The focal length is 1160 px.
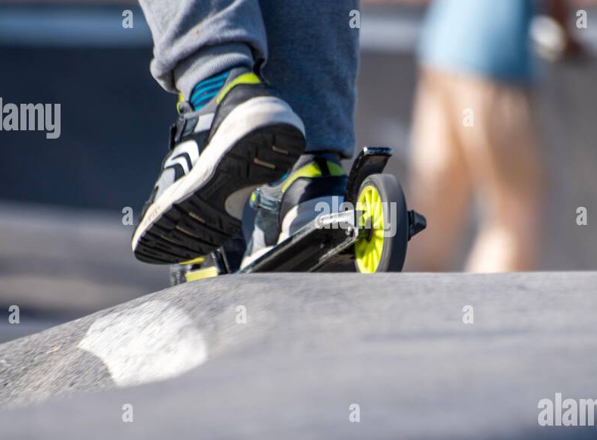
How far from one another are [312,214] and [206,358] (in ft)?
3.13

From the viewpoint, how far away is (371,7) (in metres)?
8.43

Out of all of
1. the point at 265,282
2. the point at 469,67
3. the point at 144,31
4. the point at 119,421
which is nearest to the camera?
the point at 119,421

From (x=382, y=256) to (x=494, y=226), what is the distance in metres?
2.79

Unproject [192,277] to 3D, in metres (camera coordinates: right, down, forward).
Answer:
(-0.25, 0.13, 2.74)

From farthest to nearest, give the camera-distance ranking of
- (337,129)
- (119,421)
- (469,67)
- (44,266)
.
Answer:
(44,266) > (469,67) > (337,129) > (119,421)

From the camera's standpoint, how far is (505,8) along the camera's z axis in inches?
188

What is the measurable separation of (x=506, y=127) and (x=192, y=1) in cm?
281

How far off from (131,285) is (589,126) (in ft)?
11.8

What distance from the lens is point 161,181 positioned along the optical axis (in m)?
2.24

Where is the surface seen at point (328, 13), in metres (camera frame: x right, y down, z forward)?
(0.06, -0.43, 2.41)

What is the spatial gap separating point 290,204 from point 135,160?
21.5ft

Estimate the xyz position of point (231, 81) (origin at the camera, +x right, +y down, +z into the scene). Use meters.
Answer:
(-0.12, -0.25, 2.14)

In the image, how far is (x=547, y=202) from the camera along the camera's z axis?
4849 millimetres

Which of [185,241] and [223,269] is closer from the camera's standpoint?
[185,241]

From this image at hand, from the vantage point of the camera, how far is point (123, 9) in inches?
352

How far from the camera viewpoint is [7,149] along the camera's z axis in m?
8.85

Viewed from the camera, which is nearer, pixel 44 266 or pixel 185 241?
pixel 185 241

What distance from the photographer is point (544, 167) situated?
16.0ft

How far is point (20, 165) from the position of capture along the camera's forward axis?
8.85 m

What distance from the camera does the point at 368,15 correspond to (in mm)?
8404

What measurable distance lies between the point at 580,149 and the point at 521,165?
326 cm

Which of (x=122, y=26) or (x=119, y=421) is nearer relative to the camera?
(x=119, y=421)
